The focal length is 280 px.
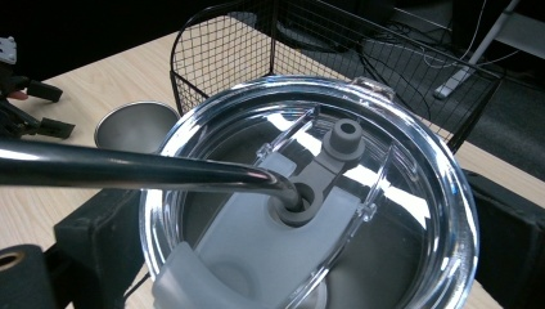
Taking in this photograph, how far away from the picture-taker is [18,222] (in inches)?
12.55

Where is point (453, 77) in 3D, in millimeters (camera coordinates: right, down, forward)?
(1083, -456, 1659)

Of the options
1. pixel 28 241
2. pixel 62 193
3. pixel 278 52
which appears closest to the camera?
pixel 28 241

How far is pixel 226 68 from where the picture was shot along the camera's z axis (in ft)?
1.807

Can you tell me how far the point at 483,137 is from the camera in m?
1.407

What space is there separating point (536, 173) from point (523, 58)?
2.945 ft

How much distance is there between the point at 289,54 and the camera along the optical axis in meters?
0.601

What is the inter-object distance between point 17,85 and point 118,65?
6.57 inches

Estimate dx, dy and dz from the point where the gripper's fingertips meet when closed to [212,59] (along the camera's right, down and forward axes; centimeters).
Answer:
(-12.9, -19.8, 45.4)

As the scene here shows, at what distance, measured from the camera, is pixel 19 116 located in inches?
13.96

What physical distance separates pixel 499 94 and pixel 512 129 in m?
0.309

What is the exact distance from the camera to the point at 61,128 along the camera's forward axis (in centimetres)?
38.5

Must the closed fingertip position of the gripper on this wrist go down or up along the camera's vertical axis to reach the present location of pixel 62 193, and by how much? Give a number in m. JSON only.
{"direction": "down", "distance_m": 0.043}

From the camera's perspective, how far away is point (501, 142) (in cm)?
139.5

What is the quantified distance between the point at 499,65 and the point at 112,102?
2256 mm

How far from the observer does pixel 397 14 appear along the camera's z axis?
2.114m

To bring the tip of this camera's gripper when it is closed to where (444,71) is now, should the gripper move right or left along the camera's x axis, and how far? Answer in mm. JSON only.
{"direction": "right", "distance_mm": 1071}

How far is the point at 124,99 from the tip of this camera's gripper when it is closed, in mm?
454

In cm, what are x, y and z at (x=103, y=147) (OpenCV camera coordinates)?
(-17.5, -0.7, 28.8)

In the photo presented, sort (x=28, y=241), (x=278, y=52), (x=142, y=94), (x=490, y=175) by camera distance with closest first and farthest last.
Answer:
1. (x=28, y=241)
2. (x=490, y=175)
3. (x=142, y=94)
4. (x=278, y=52)

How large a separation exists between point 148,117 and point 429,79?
5.944 feet

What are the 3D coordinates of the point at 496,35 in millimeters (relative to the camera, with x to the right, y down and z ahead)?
(1234, -652, 1523)

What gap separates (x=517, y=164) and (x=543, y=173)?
10.6cm

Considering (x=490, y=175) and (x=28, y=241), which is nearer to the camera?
(x=28, y=241)

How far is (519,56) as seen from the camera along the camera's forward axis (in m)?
1.736

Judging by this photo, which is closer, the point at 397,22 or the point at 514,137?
the point at 514,137

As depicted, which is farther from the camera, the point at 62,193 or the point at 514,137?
the point at 514,137
